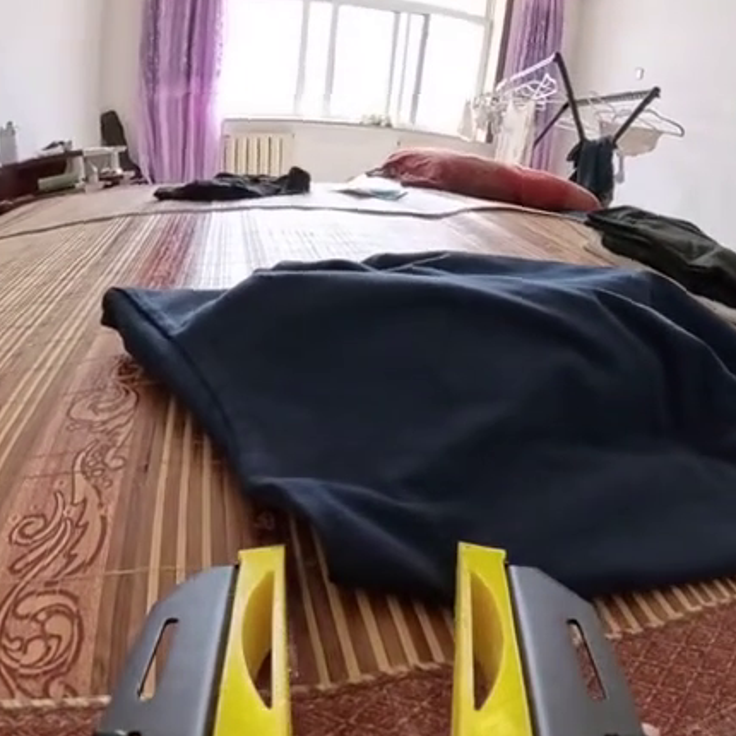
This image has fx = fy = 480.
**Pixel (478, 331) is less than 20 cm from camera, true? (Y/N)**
N

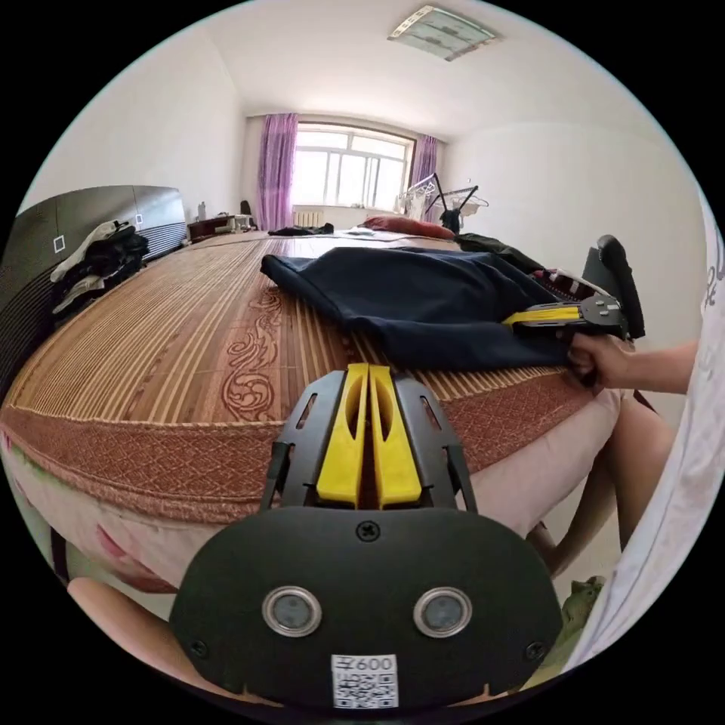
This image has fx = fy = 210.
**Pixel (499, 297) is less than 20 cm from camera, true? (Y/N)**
N

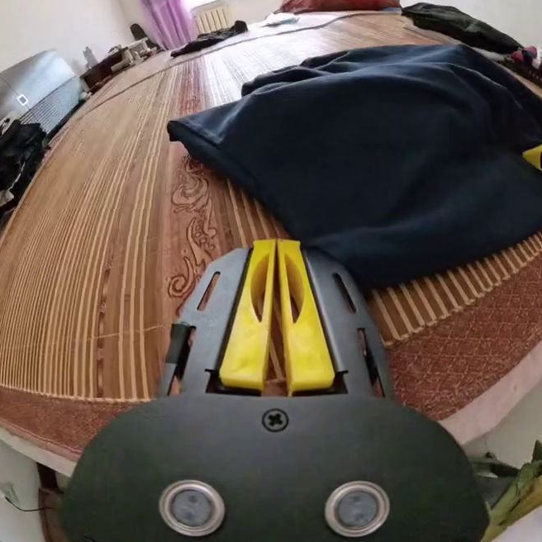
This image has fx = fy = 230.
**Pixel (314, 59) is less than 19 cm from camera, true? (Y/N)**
N

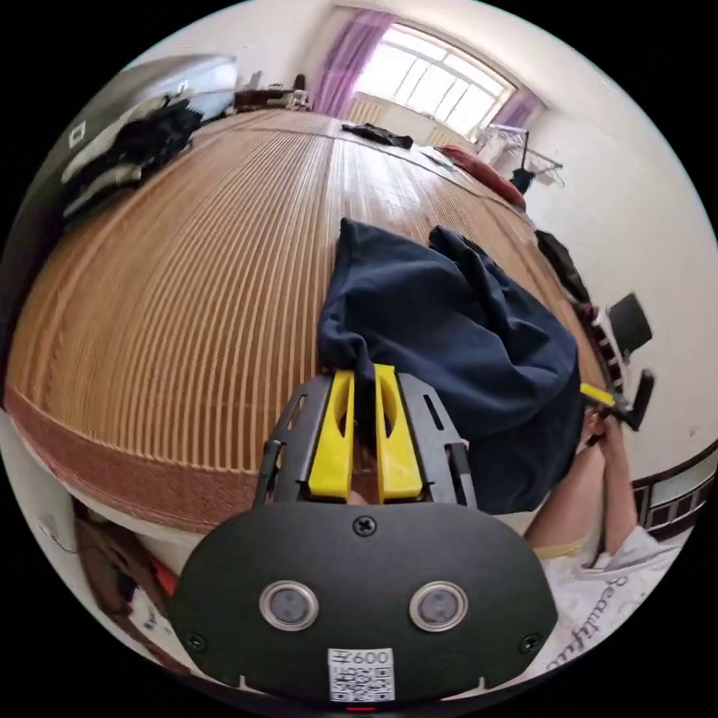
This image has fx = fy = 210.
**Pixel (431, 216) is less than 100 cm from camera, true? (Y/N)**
Y

